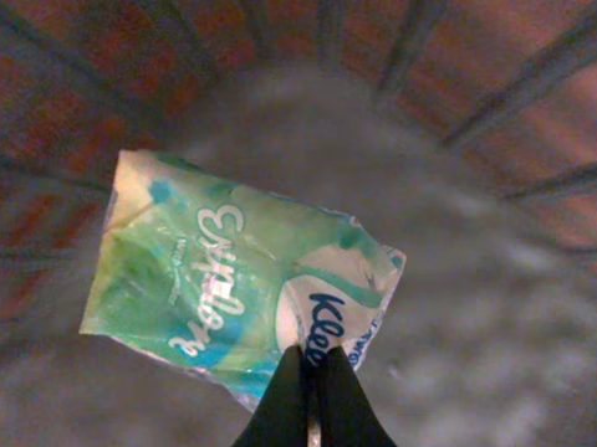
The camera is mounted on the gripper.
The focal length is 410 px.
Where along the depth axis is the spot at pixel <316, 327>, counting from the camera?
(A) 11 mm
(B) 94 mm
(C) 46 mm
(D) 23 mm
(B) 94 mm
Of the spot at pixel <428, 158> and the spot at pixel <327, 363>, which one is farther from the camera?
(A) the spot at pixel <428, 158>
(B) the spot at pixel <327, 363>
(A) the spot at pixel <428, 158>
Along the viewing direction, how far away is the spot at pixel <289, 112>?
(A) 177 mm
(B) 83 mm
(A) 177 mm
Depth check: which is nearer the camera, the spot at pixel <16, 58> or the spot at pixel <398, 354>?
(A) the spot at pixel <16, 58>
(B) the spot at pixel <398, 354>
(A) the spot at pixel <16, 58>
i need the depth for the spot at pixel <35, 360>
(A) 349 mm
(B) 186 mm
(B) 186 mm
